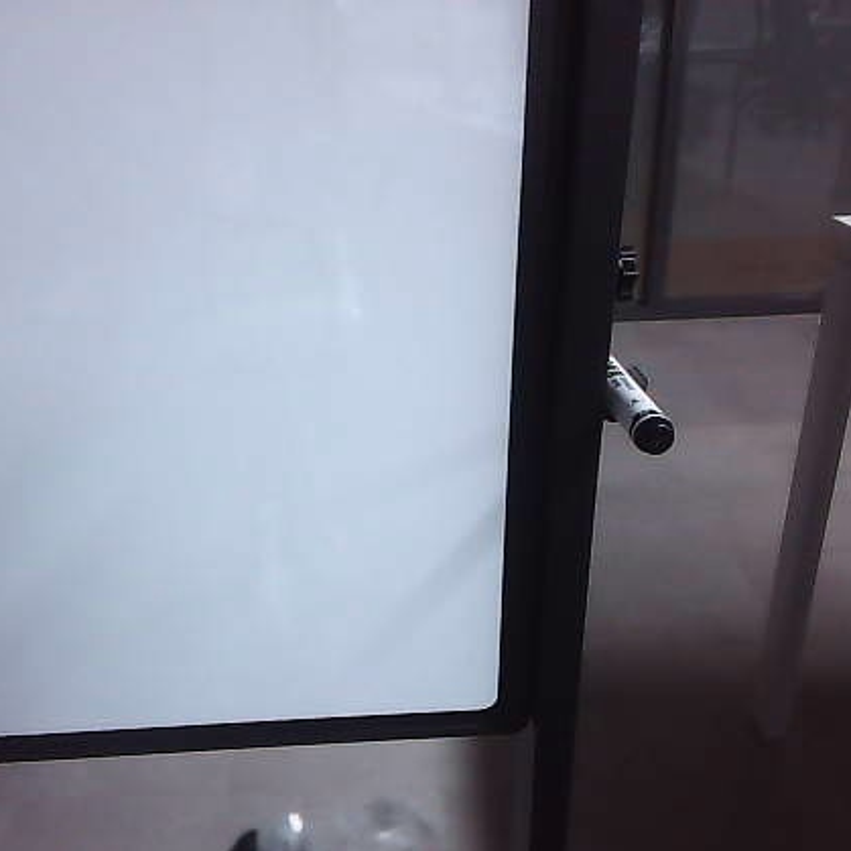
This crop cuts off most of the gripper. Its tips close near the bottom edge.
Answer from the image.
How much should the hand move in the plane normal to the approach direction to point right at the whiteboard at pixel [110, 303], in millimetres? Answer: left: 97 mm, down: 50 mm
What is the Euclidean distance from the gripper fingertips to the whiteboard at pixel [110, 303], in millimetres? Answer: approx. 309 mm
